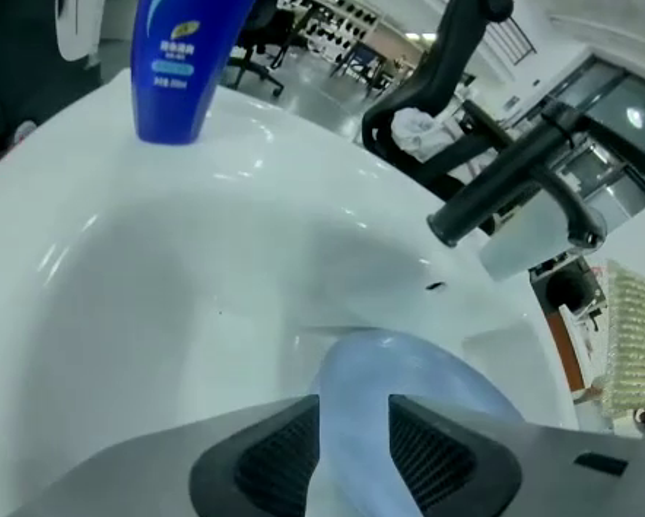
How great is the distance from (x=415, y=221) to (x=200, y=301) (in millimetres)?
208

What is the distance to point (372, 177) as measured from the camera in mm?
212

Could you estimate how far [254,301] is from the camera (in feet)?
0.583

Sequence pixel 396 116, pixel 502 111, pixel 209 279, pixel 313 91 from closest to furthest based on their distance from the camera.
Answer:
pixel 209 279 < pixel 396 116 < pixel 313 91 < pixel 502 111

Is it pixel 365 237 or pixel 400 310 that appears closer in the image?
pixel 365 237

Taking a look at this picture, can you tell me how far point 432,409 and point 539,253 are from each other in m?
0.270

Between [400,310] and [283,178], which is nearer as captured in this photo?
[283,178]

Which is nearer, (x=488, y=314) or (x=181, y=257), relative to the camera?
(x=181, y=257)

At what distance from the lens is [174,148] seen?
4.96 inches

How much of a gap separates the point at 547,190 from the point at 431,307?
16.9 centimetres

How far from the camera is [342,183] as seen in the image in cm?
18.6

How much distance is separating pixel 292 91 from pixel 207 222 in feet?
6.902

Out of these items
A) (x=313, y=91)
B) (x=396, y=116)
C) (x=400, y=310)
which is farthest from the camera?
(x=313, y=91)

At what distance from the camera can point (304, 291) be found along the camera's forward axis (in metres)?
0.187

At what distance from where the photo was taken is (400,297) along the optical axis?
0.217 meters

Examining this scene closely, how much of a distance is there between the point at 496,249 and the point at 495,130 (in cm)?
36.6

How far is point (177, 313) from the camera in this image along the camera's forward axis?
14.1cm

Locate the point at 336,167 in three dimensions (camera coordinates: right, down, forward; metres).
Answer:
(0.011, -0.081, 0.192)

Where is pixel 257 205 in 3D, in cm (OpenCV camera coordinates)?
(-4.3, -3.5, 14.5)

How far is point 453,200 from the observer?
0.672 ft

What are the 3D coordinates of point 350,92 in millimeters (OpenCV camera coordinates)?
(298, -2093, 2495)

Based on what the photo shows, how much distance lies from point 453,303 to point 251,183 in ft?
0.799

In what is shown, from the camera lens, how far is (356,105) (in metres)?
2.314
